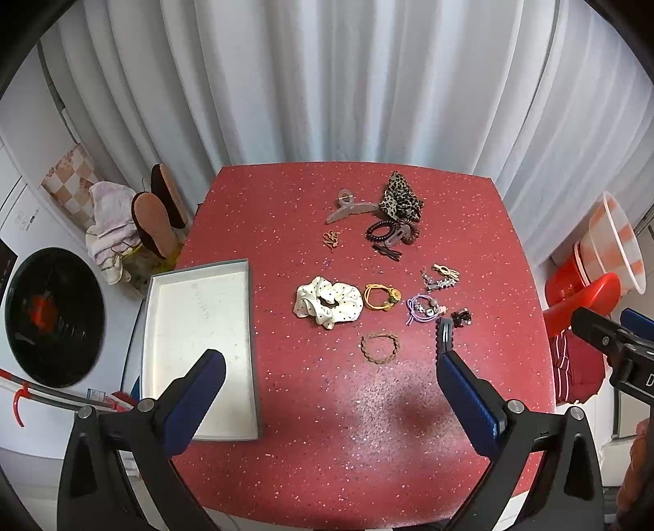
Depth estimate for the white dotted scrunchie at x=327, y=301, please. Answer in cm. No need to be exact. 39
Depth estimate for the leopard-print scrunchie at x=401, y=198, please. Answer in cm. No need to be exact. 48
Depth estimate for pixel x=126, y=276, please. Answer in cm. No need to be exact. 67
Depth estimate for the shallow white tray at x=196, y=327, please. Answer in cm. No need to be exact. 39
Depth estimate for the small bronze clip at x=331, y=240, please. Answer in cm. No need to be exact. 47
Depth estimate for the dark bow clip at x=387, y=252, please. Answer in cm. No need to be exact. 46
